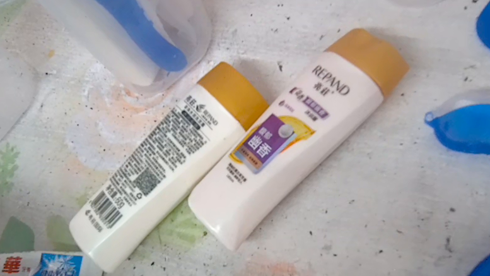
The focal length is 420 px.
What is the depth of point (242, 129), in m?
0.218
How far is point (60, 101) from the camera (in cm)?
28.9
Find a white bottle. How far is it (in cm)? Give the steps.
Location: (334, 95)
Edge pixels: (204, 225), (387, 42)
Span in the image = sqrt((387 - 204)^2 + (225 - 42)^2) = 259 px
True span ≈ 11.8 cm
Depth = focal length * true span / span in the image = 420 * 11.8 / 259 = 19.1 cm
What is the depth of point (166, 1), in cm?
22.1
